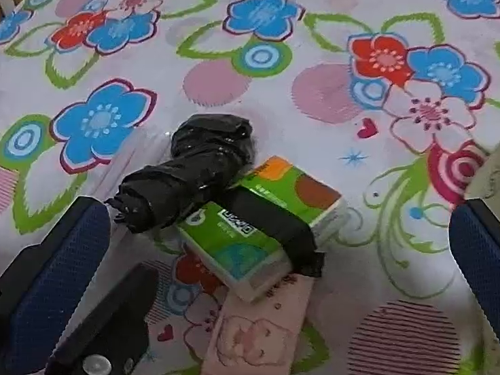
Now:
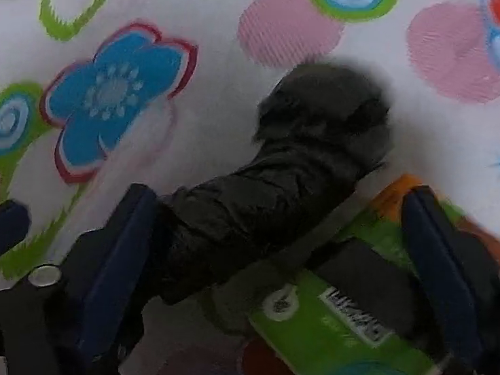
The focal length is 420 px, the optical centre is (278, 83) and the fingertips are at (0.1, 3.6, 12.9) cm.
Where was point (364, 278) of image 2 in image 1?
[248, 209]
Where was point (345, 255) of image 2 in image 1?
[235, 196]
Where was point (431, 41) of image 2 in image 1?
[307, 88]
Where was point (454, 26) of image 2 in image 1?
[326, 78]
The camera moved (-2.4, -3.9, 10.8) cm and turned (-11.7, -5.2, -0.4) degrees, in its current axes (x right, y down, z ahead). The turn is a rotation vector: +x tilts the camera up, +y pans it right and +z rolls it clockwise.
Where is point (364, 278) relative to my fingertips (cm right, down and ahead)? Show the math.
In image 1: (248, 209)
Lens distortion: too large to triangulate
Estimated depth ≈ 11.2 cm
Right of the camera ≈ 2.5 cm
Down from the camera ≈ 5.7 cm
From the fingertips = (right, down, depth) - fingertips = (2.5, 5.7, 11.2) - (0.1, 3.6, 12.9) = (2.4, 2.1, -1.7) cm
Between the fingers? maybe
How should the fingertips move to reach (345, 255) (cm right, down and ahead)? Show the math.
In image 1: (235, 196)
Lens distortion: large, but it mostly cancels out here
Without the rotation = (235, 196) rotated by (11.7, 5.2, 0.4) degrees = (274, 107)
Parallax in y = 107 - 255 = -148 px
Pixels from centre = 107 - 83 = 24 px
Depth = (focal length × move down - pixels from centre × move ahead) / parallax = (420 × (-3.9) - 24 × 10.8) / (-148) = (-1638 - 259.2) / (-148) = -1897.2 / (-148) = 12.8 cm
Right of the camera ≈ 2.2 cm
Down from the camera ≈ 5.6 cm
From the fingertips = (right, down, depth) - fingertips = (2.2, 5.6, 12.8) - (0.1, 3.6, 12.9) = (2.1, 2.0, -0.1) cm
Between the fingers? no
